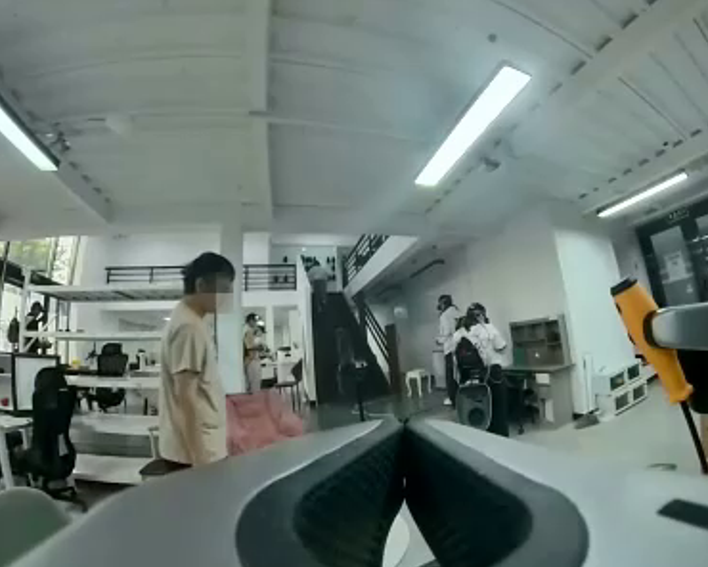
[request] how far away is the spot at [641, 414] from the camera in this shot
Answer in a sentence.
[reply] Looking through the camera, the spot at [641, 414] is about 7.0 ft away.
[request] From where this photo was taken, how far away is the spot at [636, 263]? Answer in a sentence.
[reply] Looking through the camera, the spot at [636, 263] is about 11.5 ft away.
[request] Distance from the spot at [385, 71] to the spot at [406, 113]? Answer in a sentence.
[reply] In the real scene, the spot at [406, 113] and the spot at [385, 71] are separated by 1.4 ft, point to point.
